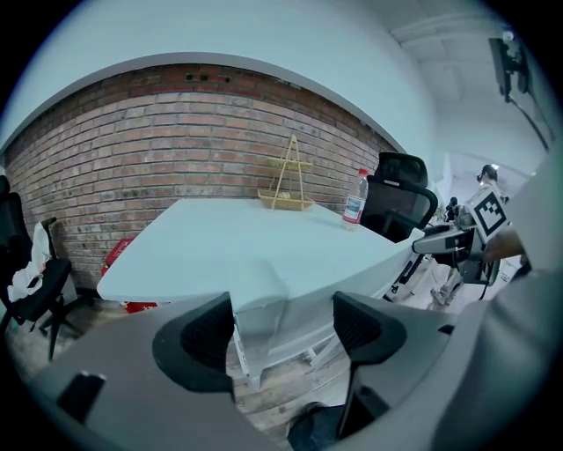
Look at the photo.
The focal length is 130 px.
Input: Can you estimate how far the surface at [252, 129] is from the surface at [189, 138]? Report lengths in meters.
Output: roughly 0.311m
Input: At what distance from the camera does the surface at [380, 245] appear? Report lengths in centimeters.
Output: The surface at [380, 245] sits about 31.8cm away.
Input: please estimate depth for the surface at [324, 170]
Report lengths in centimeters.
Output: Approximately 83.4cm.
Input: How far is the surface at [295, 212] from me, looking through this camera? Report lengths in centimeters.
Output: The depth is 57.3cm.
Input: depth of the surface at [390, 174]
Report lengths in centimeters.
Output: I'd estimate 60.0cm.
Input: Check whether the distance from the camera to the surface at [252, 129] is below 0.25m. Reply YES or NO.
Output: NO
